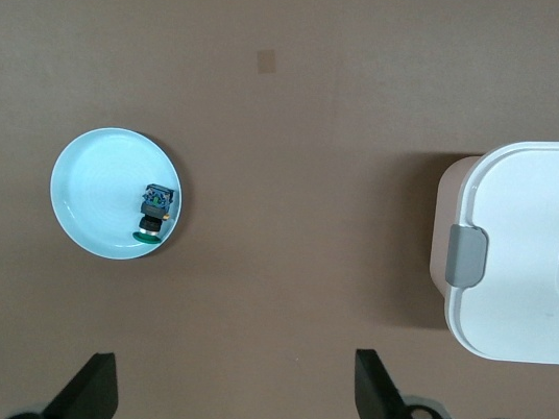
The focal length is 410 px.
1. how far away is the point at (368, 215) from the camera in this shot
57 centimetres.
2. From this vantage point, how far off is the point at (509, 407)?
62 centimetres.
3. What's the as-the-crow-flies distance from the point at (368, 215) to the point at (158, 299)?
33 centimetres.
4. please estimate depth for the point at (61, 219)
56 centimetres.
